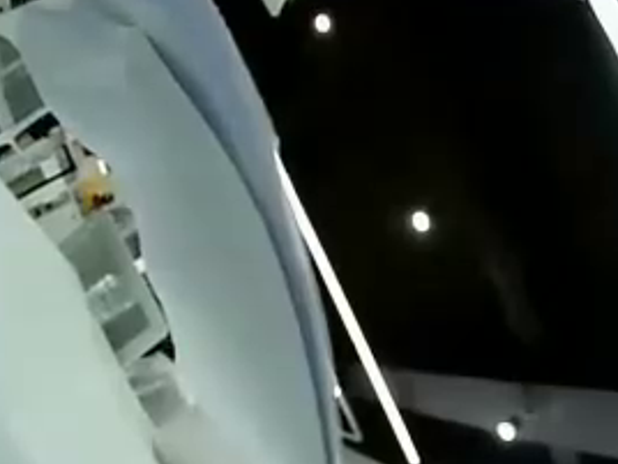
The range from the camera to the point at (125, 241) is 1.18 m.
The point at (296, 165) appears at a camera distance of 4.42 m.
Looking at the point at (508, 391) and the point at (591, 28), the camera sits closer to the point at (591, 28).
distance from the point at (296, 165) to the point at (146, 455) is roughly 3.91 m
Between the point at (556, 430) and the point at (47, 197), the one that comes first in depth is the point at (556, 430).
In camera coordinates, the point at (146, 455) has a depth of 0.63 m.
